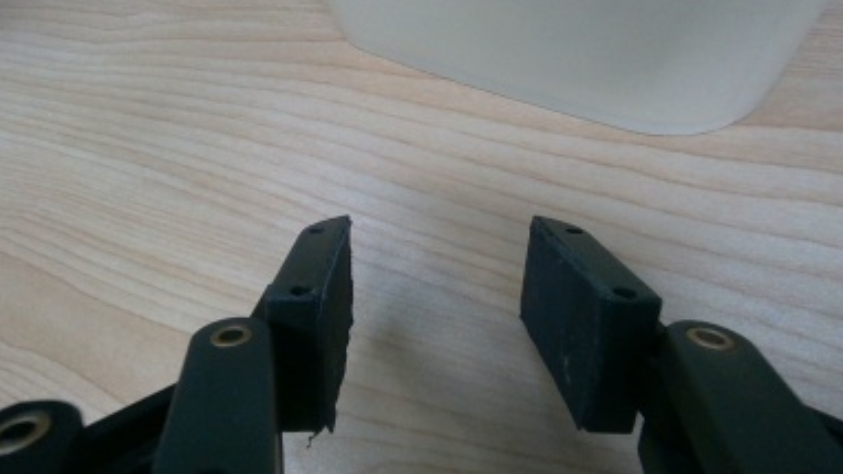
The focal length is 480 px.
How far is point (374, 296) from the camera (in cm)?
12.1
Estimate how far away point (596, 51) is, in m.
0.113
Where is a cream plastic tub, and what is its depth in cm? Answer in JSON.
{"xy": [645, 51], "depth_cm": 10.7}
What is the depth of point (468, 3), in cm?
12.3
